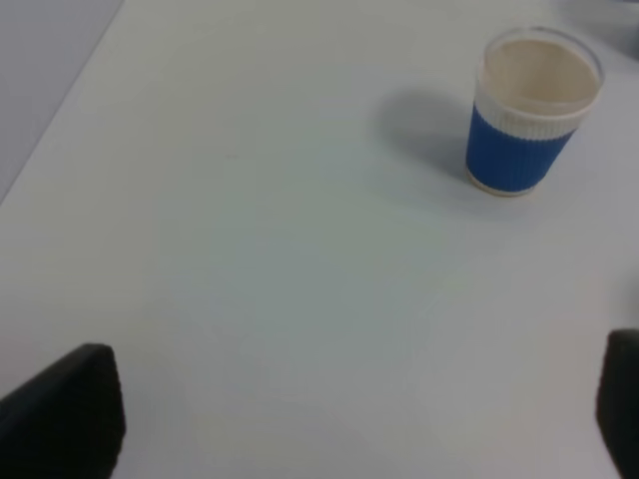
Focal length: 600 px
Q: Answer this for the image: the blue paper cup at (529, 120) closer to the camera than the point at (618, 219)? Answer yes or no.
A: Yes.
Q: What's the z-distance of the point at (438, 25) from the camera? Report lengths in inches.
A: Approximately 20.7 inches.
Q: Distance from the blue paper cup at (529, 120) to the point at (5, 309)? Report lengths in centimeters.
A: Approximately 32.9 centimeters.
